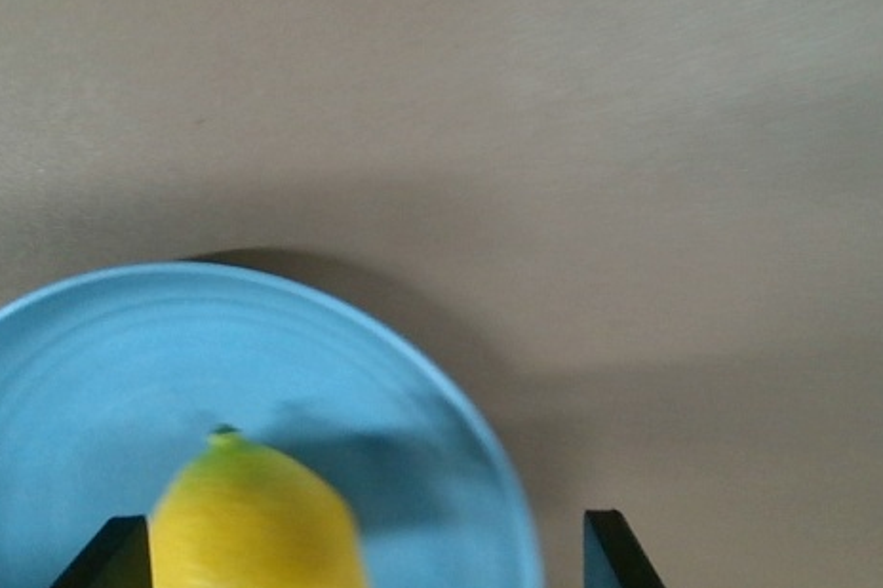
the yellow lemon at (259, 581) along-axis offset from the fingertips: 1.2 centimeters.
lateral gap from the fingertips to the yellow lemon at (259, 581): 2.7 centimeters to the left.
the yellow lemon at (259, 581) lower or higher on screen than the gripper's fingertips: Lower.
